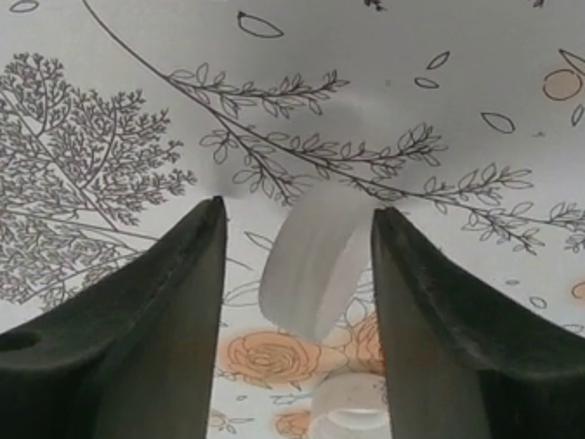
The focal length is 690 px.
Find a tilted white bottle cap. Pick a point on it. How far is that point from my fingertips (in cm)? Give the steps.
Where the fingertips would meet: pixel (297, 217), depth ≈ 14.9 cm
Tilted white bottle cap: pixel (320, 254), depth ≈ 14.7 cm
Ahead = object depth - fingertip depth = 14.7 - 14.9 = -0.2 cm
Right of the fingertips ≈ 0.5 cm
Down from the fingertips ≈ 0.8 cm
Total distance = √(ahead² + right² + down²) = √((-0.2)² + 0.5² + 0.8²) = 1.0 cm
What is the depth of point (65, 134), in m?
0.146
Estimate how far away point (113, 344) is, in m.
0.071
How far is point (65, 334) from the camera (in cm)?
7.6
